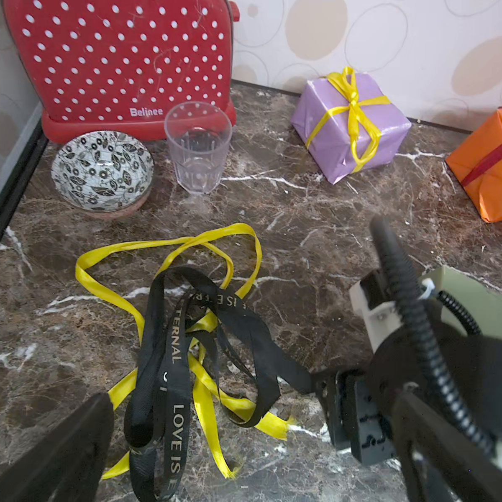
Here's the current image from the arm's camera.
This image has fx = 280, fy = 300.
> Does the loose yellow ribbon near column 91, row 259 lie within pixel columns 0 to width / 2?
yes
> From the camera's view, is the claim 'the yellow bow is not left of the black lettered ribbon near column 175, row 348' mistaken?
no
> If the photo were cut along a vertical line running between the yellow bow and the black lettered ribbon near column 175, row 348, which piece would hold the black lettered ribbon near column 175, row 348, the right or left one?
left
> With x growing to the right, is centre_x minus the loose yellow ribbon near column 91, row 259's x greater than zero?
yes
